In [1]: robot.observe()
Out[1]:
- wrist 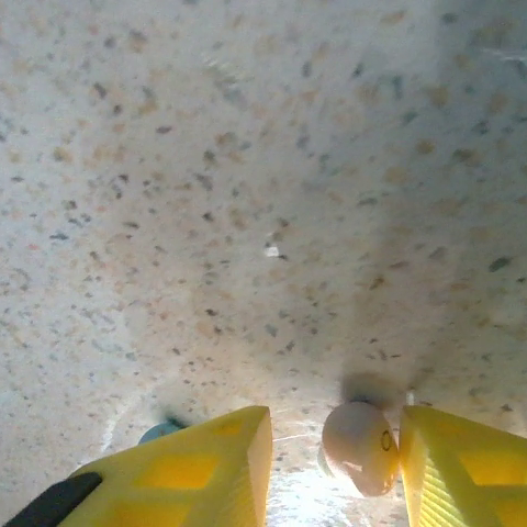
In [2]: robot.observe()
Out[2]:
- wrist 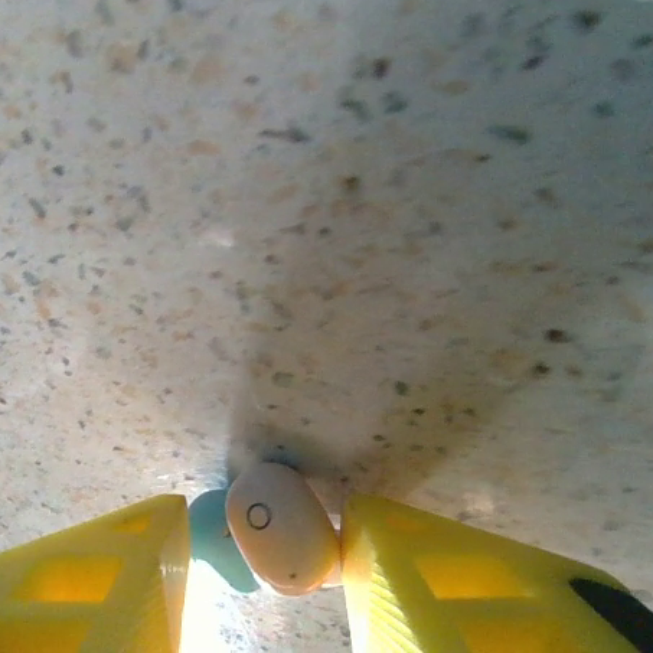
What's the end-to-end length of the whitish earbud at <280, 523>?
0.022 metres
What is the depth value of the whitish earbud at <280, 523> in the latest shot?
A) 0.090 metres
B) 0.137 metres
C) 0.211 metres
A
